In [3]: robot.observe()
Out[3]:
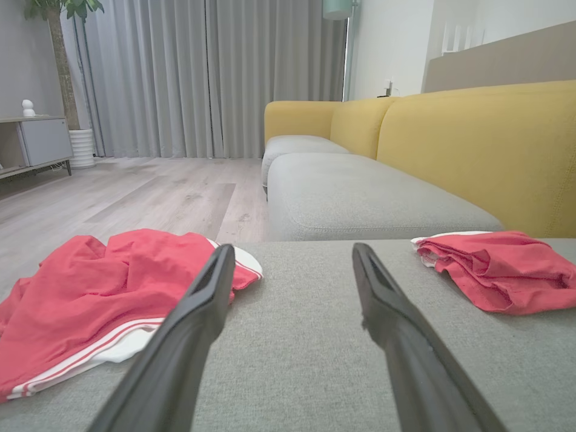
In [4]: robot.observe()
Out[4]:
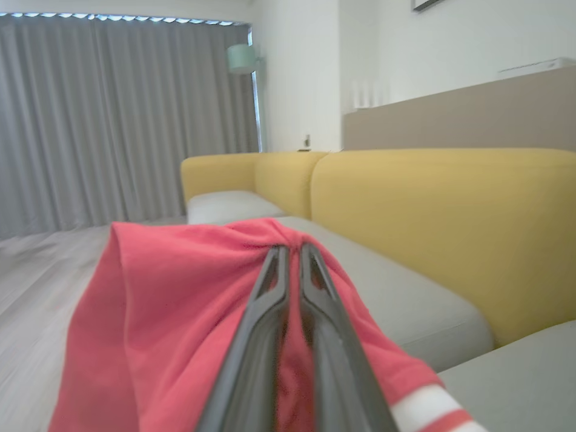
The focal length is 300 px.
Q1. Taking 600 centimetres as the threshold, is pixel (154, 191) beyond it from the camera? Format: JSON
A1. {"value": false}

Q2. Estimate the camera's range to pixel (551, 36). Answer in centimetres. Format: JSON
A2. {"value_cm": 98.0}

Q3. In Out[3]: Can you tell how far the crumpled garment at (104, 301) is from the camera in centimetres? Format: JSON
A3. {"value_cm": 26.1}

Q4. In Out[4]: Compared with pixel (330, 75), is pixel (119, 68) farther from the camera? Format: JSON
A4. {"value": true}

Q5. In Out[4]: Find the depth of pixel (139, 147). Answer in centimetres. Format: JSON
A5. {"value_cm": 317.7}

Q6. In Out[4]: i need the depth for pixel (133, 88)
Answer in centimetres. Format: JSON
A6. {"value_cm": 307.7}

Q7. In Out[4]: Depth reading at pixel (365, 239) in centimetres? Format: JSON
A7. {"value_cm": 115.1}

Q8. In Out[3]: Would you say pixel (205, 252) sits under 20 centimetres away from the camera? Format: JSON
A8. {"value": false}

